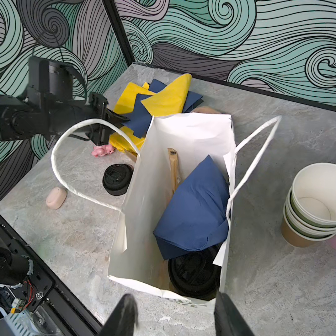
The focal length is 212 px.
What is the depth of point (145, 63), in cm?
89.6
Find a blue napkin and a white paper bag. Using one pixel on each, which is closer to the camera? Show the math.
Blue napkin: at (196, 211), depth ≈ 28.4 cm
White paper bag: at (157, 181), depth ≈ 33.3 cm
Comparison: 28.4 < 33.3
Closer: blue napkin
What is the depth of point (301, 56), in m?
0.557
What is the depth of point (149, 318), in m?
0.422
